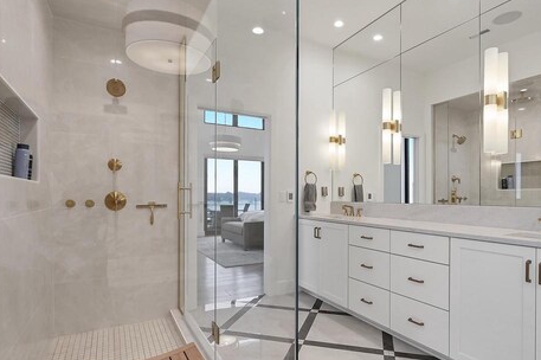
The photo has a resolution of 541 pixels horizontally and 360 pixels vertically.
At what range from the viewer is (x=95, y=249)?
2.28 m

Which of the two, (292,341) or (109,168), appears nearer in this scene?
(292,341)

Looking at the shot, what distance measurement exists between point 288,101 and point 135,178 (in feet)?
5.03

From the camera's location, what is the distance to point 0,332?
1206 millimetres

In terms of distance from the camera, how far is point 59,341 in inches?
80.4

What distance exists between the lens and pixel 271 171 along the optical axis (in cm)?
172

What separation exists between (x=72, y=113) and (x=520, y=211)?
3.12m

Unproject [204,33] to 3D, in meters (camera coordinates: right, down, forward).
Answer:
(-0.42, -0.94, 2.07)

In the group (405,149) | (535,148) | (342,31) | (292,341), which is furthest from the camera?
(342,31)

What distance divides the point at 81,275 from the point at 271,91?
1.93 m

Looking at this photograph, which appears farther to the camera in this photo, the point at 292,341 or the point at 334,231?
the point at 334,231

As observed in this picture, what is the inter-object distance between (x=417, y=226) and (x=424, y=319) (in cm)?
65

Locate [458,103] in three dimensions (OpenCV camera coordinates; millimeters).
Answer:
(1513, -603, 2328)

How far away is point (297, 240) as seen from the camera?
1138 mm

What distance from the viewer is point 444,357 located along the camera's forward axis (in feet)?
5.60

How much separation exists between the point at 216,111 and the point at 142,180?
91 cm

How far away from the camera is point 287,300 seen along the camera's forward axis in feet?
3.79

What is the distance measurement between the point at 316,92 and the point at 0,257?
10.2ft

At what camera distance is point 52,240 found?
7.05 ft

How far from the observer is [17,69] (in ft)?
5.01

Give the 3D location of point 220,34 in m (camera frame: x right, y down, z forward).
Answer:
(-0.29, -0.85, 1.88)

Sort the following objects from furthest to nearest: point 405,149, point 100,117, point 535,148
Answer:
point 405,149 → point 100,117 → point 535,148

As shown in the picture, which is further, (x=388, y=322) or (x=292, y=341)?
(x=388, y=322)
